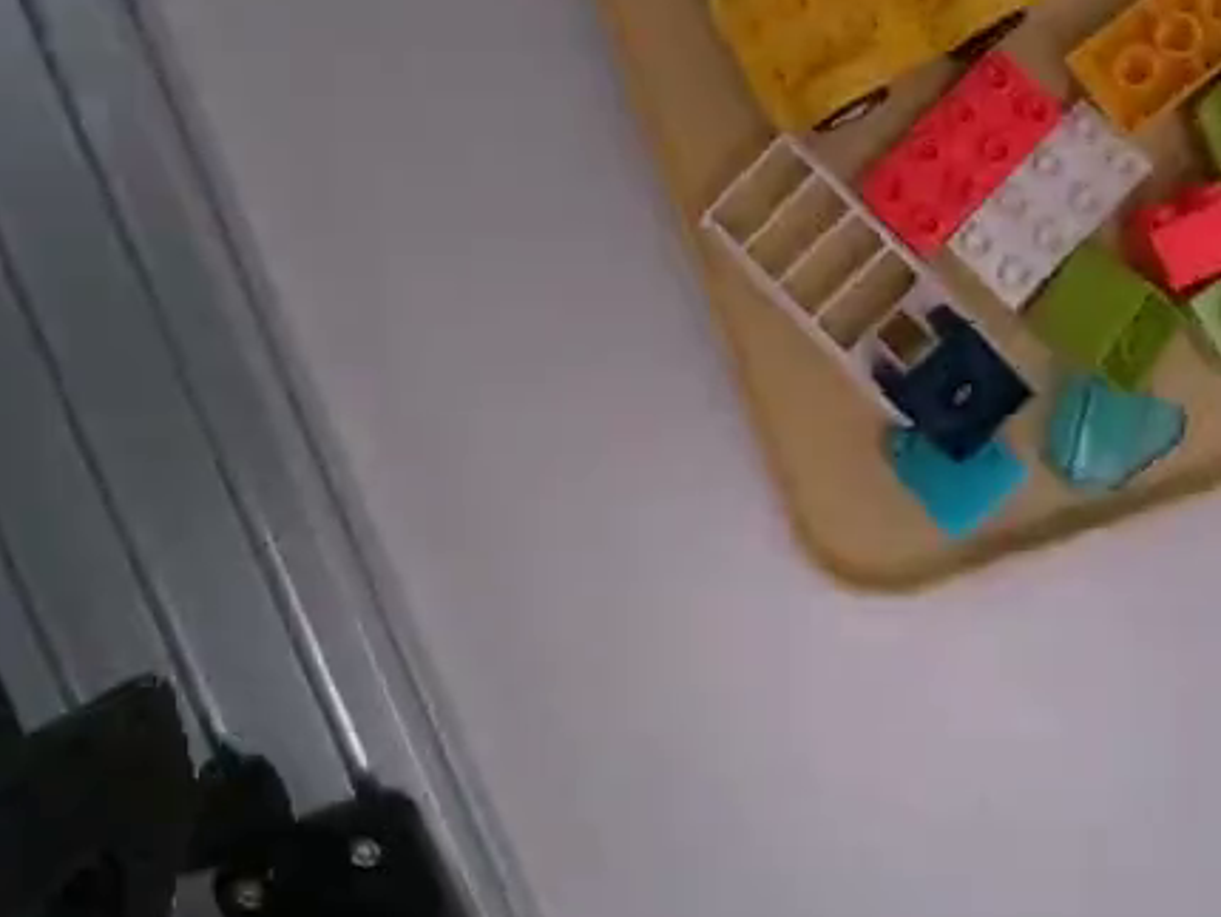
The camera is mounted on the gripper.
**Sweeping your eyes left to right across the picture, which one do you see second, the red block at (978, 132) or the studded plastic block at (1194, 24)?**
The studded plastic block

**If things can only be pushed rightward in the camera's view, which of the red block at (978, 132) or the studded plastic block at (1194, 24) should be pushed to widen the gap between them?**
The studded plastic block

